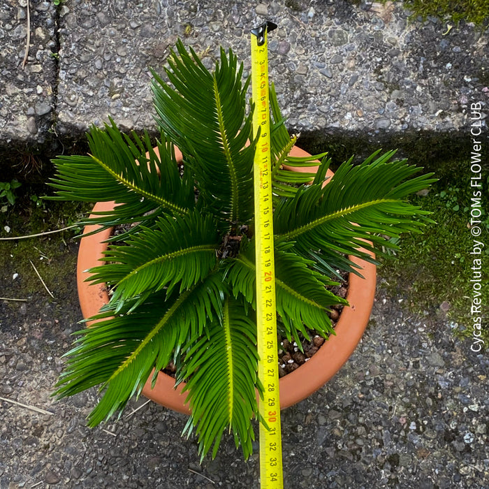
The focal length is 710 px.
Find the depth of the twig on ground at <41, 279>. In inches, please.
29.7
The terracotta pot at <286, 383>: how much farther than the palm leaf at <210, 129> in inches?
4.6
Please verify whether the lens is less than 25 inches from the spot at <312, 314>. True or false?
true
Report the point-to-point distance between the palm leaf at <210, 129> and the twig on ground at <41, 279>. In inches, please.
13.5
